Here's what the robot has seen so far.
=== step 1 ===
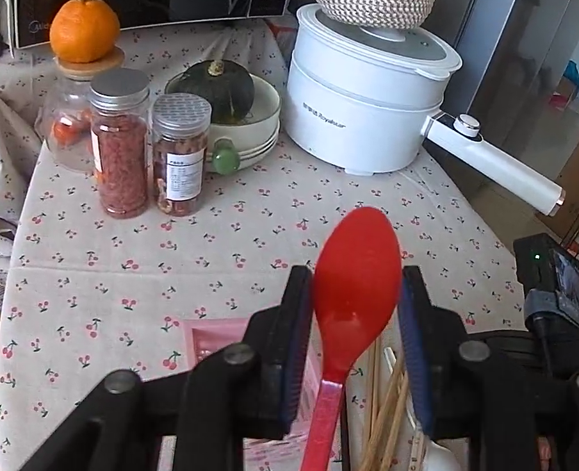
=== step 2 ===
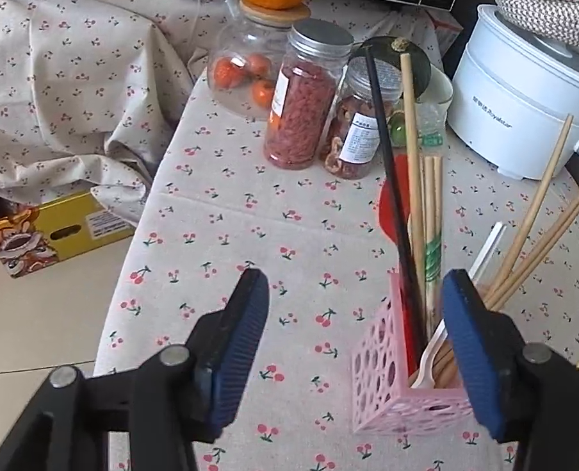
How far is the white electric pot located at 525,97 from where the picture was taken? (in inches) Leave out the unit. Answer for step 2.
15.3

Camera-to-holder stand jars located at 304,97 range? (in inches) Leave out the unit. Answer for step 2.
13.4

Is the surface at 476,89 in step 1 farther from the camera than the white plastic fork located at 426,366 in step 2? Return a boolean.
True

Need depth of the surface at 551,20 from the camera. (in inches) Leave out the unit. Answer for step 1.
25.0

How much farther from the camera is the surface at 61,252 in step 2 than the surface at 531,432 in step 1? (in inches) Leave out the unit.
21.6

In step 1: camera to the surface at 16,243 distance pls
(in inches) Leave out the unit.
13.4

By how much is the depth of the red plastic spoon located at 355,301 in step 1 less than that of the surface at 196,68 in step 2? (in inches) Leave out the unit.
16.2

